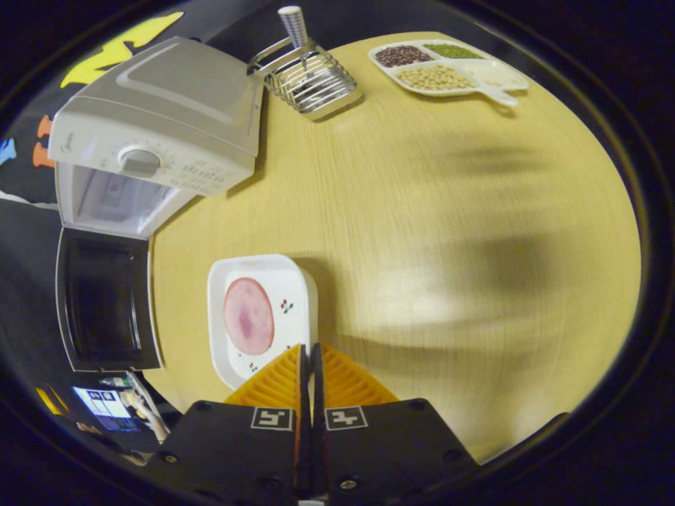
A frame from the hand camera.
The distance from the camera to pixel x=138, y=206 comes out to 34.1 centimeters.
The distance from pixel x=194, y=254 to the wooden table near x=448, y=211 is 32.8 centimeters.
Of pixel x=478, y=335 and pixel x=333, y=254, the lower depth value goes to pixel x=478, y=335.
